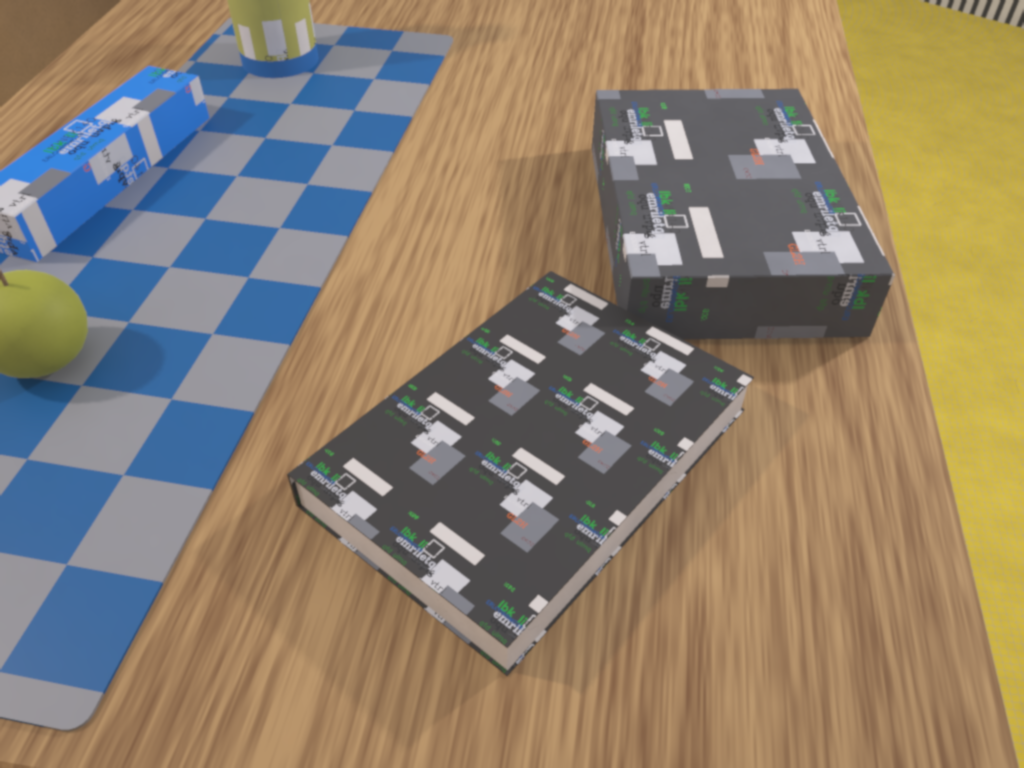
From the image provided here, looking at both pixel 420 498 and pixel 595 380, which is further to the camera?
pixel 595 380

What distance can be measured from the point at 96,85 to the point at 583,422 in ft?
1.816

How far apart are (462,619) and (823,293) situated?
0.277 m

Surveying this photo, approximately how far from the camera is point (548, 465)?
41.9 centimetres

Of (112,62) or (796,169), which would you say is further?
(112,62)

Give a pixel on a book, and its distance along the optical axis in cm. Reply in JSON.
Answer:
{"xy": [521, 461], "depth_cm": 42.1}

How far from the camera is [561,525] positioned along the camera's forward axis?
1.296ft

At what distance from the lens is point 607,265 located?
1.863 feet

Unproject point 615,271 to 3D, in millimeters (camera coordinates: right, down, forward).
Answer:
(65, -70, 545)

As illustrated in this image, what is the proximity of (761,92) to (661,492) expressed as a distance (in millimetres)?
346

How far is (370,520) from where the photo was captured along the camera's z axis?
39.6cm

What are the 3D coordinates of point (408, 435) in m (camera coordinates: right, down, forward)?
(-0.051, 0.025, 0.432)

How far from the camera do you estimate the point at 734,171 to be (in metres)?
0.558

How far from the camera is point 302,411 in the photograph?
1.568ft

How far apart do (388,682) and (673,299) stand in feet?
0.848

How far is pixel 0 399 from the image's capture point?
1.576ft

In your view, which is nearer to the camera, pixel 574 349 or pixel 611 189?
pixel 574 349

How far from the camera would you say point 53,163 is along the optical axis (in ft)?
1.896
